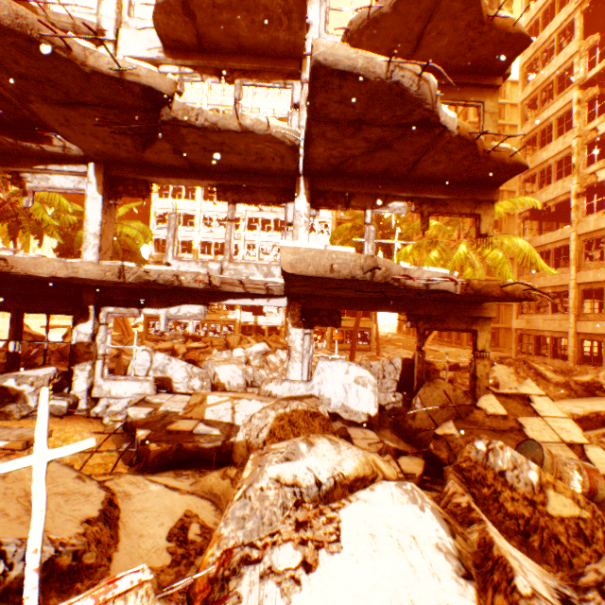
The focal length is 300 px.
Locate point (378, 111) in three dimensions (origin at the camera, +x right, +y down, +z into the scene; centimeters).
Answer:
(126, -317, 502)

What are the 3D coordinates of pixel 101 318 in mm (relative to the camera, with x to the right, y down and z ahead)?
(-4921, 382, 7410)

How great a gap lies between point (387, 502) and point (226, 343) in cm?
1675

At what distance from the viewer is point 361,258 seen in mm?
3631

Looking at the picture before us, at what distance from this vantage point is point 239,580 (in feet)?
6.03

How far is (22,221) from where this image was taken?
53.0ft

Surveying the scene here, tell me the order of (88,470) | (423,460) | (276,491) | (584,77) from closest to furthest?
(276,491) → (423,460) → (88,470) → (584,77)

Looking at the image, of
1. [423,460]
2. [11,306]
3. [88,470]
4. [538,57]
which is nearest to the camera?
[423,460]

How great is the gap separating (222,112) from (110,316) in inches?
1364

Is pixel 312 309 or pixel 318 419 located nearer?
pixel 318 419

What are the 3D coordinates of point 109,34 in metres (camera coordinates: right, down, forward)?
(-4.75, -6.58, 7.43)

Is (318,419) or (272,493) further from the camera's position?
(318,419)

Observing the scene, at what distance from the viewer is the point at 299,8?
6.35 meters

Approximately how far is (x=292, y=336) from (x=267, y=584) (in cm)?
564

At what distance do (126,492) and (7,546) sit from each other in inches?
52.2

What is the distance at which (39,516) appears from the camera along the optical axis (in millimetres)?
1595

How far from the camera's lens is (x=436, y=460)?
15.5 feet

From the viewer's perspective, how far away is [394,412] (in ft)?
24.5

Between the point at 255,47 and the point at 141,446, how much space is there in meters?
9.03

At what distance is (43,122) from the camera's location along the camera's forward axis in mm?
5785

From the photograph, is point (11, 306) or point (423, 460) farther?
point (11, 306)

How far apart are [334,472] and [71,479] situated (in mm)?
2493

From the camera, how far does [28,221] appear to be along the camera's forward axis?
1652 cm
